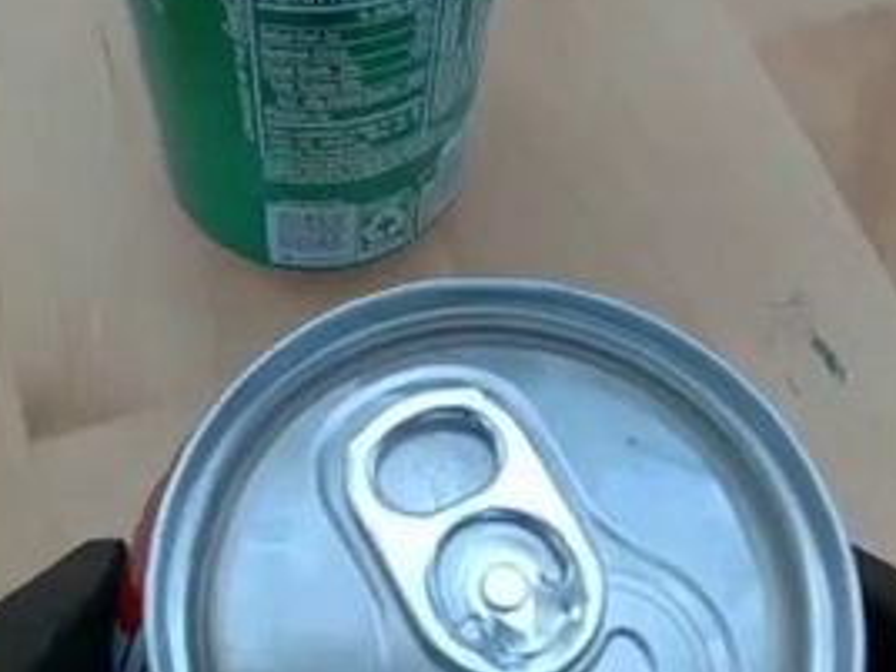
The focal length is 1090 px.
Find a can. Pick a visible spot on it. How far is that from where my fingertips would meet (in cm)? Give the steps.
Where the fingertips would meet: pixel (485, 604), depth ≈ 10.9 cm
Can: pixel (489, 633), depth ≈ 8.2 cm
Ahead = object depth - fingertip depth = 8.2 - 10.9 = -2.7 cm
Right of the fingertips ≈ -0.2 cm
Down from the fingertips ≈ -0.2 cm
Straight-line distance = sqrt(ahead^2 + right^2 + down^2) = sqrt((-2.7)^2 + (-0.2)^2 + (-0.2)^2) = 2.7 cm
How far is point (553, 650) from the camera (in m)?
0.081
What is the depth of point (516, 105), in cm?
25.7
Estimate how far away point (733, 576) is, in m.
0.086
